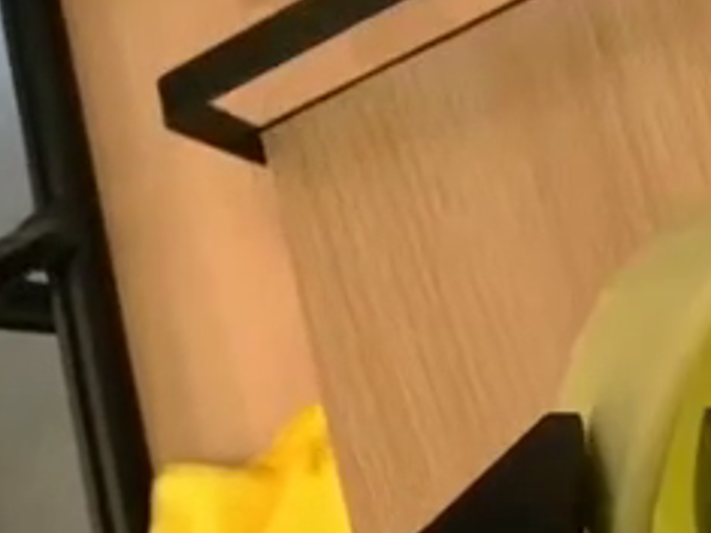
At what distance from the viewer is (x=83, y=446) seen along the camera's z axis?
0.449m

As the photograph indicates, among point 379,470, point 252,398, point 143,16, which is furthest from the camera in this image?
point 143,16

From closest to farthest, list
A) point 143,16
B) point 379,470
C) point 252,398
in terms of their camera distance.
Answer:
point 379,470 < point 252,398 < point 143,16

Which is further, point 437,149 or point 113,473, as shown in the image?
point 113,473

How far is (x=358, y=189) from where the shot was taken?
224 millimetres

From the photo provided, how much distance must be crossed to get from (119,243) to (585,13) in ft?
1.041

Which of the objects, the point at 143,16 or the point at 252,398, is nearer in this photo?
the point at 252,398

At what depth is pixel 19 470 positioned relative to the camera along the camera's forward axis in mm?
1923

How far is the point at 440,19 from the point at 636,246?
67 mm

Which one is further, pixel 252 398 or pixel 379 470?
pixel 252 398

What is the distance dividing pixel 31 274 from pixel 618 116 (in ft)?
1.145

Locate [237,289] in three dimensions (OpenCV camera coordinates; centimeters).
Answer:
(-4.7, 1.0, 43.6)

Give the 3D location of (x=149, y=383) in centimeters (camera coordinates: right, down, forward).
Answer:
(-8.7, 5.1, 45.4)

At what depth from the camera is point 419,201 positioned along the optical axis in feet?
0.706

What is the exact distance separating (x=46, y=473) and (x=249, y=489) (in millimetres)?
1592

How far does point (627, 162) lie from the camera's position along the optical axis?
19.3 centimetres

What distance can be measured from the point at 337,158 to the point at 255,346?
20.9cm

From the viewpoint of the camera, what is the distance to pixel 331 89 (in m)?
0.228

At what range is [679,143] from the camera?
0.618 ft

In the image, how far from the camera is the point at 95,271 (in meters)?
0.473

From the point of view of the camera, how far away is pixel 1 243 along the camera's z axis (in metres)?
0.477

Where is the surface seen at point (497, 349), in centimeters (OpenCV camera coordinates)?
(2.9, 1.7, 19.8)

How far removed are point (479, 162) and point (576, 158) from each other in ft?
0.071
